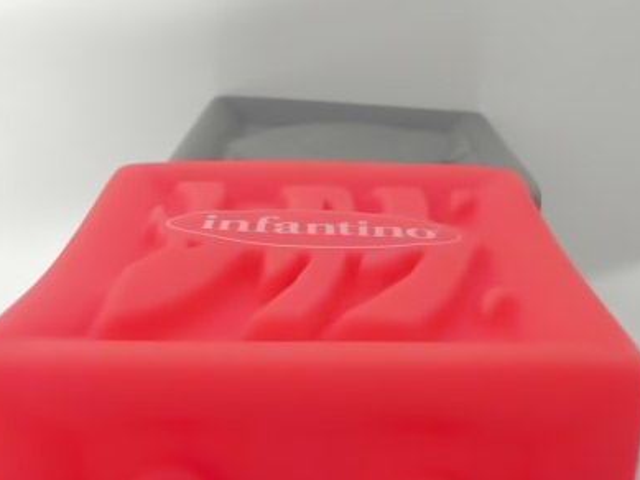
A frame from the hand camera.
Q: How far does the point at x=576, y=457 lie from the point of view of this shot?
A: 7.3 centimeters
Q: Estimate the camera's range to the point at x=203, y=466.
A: 7.1 centimeters
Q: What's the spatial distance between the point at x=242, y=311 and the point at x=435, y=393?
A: 2.0 centimeters
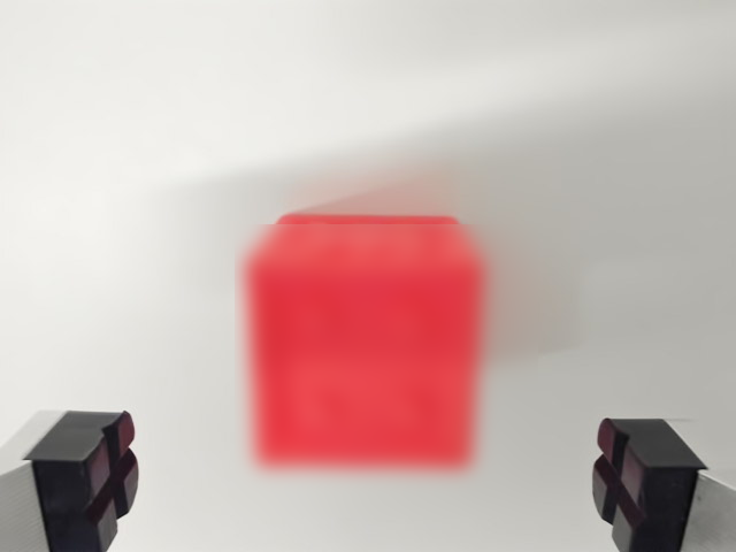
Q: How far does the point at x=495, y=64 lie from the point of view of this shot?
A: 16.4 centimeters
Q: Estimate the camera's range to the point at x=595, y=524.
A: 20.9 centimeters
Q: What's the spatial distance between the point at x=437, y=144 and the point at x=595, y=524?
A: 14.5 centimeters
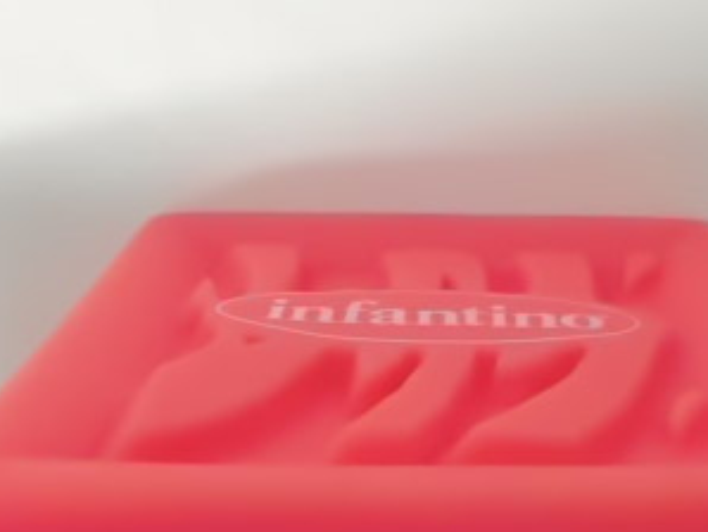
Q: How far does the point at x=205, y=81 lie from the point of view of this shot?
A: 11.0 centimeters
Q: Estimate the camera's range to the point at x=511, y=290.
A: 9.9 centimeters
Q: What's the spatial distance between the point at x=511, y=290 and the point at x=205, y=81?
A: 3.4 centimeters
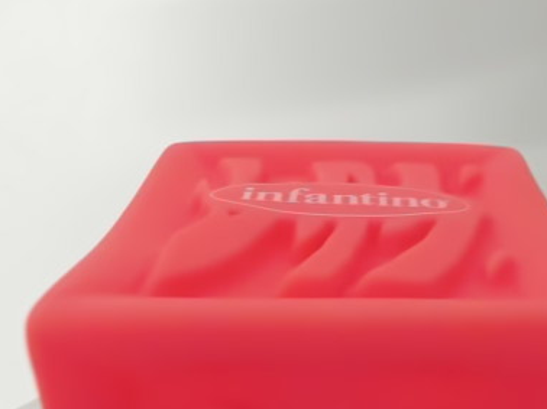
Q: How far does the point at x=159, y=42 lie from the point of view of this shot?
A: 22.6 centimeters
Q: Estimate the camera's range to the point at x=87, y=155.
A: 24.1 centimeters
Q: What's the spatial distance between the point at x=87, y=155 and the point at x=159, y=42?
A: 4.4 centimeters
